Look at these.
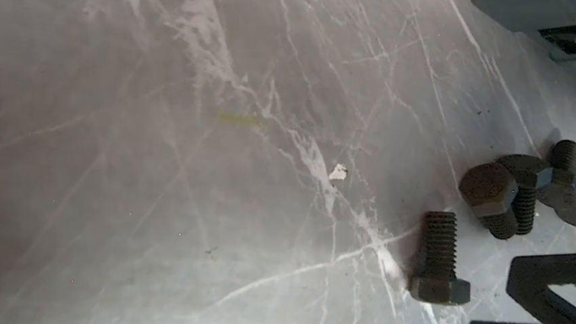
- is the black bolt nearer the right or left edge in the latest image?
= right
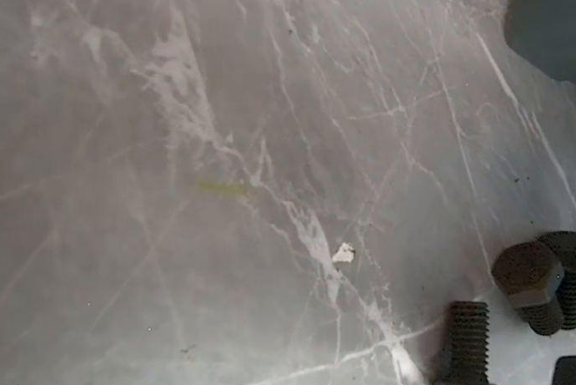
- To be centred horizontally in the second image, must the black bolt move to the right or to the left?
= left
